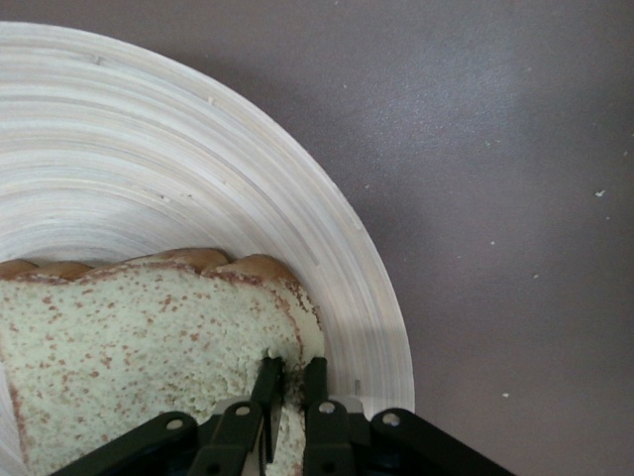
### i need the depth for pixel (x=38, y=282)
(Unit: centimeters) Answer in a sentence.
Along the camera's viewing axis, pixel (x=38, y=282) is 15.4cm out.

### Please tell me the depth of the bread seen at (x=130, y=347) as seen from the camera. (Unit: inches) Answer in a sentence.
From the viewpoint of this photo, the bread seen at (x=130, y=347) is 6.3in away.

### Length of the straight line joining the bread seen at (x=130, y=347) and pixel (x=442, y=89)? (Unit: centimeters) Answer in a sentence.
The distance of the bread seen at (x=130, y=347) from pixel (x=442, y=89) is about 17.8cm.

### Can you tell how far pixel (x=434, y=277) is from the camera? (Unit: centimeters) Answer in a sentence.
Pixel (x=434, y=277) lies at roughly 18.8cm from the camera.

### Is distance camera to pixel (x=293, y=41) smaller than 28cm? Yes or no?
yes

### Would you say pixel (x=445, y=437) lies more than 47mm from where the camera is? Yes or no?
yes

